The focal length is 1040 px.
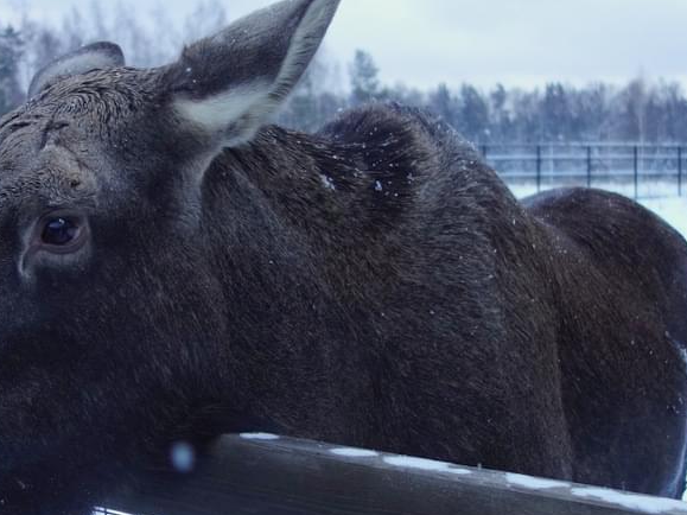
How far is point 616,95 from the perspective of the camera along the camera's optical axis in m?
51.5

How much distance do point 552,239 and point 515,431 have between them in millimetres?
1130

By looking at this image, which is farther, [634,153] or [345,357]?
[634,153]

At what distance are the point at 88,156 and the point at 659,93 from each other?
5160 cm

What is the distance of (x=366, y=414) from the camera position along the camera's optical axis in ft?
8.92

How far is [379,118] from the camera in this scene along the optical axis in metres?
3.36

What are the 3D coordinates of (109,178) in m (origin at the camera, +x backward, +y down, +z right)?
(-2.22, -0.17, -0.50)

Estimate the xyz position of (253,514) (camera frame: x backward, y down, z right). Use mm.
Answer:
(-2021, 503, -175)

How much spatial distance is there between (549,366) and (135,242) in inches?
57.8

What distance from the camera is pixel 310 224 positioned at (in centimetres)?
278

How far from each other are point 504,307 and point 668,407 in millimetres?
1610

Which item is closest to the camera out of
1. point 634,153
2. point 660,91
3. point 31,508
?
point 31,508

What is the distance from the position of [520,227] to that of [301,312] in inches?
40.8

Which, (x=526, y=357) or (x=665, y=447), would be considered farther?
(x=665, y=447)

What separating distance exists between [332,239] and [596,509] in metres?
1.35

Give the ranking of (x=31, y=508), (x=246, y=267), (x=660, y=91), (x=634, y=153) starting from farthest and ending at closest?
(x=660, y=91), (x=634, y=153), (x=246, y=267), (x=31, y=508)

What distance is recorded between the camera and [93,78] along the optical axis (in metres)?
2.55

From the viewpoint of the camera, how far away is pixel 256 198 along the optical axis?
2652 millimetres

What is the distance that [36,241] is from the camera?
2075 mm

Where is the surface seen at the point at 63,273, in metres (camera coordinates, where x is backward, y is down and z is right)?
(-2.10, 0.03, -0.57)

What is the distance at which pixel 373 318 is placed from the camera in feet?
9.07

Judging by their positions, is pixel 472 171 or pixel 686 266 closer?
pixel 472 171

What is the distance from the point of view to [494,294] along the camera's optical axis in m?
3.01
